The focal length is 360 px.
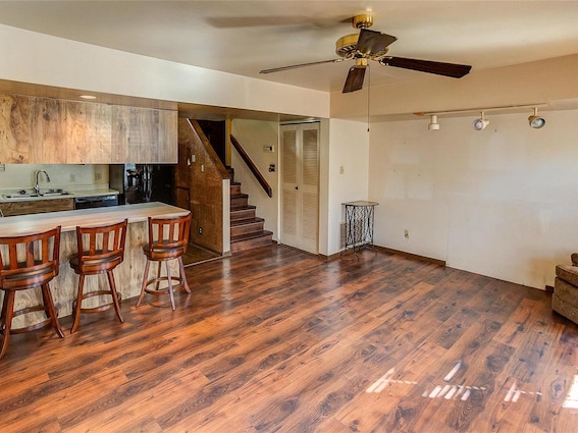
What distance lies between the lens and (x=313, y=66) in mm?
3597

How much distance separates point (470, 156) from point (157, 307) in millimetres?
4187

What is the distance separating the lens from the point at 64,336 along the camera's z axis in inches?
119

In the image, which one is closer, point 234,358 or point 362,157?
point 234,358

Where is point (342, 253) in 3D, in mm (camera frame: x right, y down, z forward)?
(821, 569, 5661)

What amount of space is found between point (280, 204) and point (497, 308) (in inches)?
137

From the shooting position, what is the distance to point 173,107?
3.93 meters

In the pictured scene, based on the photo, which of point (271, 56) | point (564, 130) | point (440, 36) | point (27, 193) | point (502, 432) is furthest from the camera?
point (27, 193)

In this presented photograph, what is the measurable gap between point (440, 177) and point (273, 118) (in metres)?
2.51

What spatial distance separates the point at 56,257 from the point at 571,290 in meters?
4.55

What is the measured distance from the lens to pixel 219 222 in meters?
5.36

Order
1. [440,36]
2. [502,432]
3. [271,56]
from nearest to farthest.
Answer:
1. [502,432]
2. [440,36]
3. [271,56]

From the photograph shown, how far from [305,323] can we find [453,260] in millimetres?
2752

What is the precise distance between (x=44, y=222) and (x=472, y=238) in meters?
4.93

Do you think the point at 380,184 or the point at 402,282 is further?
the point at 380,184

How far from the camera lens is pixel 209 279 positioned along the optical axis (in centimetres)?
445

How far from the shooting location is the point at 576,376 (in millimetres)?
2631

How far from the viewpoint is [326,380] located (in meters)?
2.53

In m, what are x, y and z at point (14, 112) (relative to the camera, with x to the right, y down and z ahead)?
(-2.35, -0.89, 3.06)

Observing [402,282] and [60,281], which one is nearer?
[60,281]

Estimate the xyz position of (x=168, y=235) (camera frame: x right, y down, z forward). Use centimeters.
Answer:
(-130, 21, 391)

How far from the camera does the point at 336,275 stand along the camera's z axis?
470 centimetres

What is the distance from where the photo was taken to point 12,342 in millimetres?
2906
